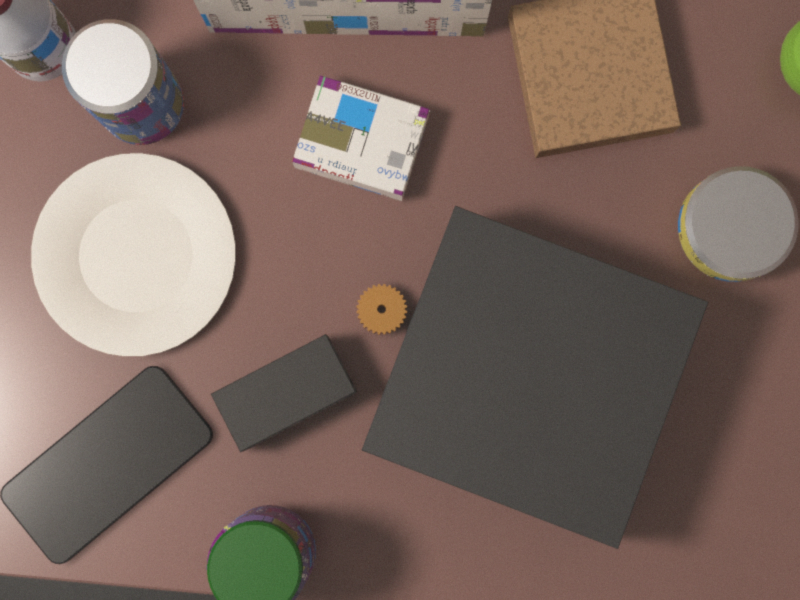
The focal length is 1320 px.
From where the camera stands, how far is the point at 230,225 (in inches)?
39.77

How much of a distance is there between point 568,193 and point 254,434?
0.997ft

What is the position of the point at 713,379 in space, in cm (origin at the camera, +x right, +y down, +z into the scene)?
(24.1, 6.1, 101.6)

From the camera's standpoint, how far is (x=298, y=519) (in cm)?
98.1

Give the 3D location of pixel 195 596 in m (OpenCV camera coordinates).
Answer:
(-0.293, 0.425, 1.897)

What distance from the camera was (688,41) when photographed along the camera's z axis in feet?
3.398

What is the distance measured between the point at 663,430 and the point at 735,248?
149 millimetres

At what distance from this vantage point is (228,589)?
0.891 metres

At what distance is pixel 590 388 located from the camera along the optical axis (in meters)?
0.932

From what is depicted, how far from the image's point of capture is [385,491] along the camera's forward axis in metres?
1.009

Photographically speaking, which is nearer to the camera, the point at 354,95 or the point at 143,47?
the point at 143,47

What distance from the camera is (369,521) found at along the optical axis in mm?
1007

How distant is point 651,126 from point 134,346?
1.395 ft

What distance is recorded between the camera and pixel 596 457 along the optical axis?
928mm

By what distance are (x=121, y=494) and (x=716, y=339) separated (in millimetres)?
469

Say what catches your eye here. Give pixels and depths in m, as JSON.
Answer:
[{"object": "box", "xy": [535, 377], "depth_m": 0.932}]

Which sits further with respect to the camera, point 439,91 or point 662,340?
point 439,91
